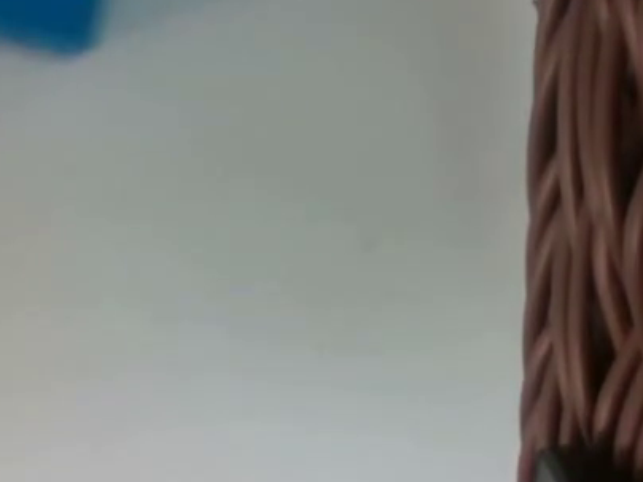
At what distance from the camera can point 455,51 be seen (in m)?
0.320

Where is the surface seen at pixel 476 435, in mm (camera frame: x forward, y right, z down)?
(341, 53, 67)

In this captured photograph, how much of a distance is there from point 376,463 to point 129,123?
0.139 meters

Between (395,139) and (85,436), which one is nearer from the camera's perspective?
(85,436)

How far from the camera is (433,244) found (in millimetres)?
326

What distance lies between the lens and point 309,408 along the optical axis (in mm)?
317

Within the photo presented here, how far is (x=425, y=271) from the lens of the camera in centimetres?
32.6

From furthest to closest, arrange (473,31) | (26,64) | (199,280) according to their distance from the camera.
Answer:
1. (473,31)
2. (199,280)
3. (26,64)

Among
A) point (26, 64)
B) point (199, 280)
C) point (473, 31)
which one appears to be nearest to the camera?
point (26, 64)

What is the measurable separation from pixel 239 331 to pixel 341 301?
0.116 ft

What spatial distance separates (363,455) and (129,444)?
79 millimetres

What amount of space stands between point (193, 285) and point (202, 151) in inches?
1.62

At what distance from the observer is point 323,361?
1.039 feet

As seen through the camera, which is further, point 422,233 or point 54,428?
point 422,233

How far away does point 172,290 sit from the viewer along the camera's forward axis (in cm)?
29.5

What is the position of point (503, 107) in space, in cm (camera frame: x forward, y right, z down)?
(32.9, 6.0, -4.4)

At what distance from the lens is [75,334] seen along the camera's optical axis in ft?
0.937

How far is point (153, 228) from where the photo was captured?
291 millimetres

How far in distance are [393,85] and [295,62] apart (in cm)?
3.4

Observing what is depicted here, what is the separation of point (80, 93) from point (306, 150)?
7.2 cm

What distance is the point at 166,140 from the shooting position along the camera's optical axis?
0.949 feet

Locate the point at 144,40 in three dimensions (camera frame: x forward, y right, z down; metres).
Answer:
(0.283, -0.052, -0.059)
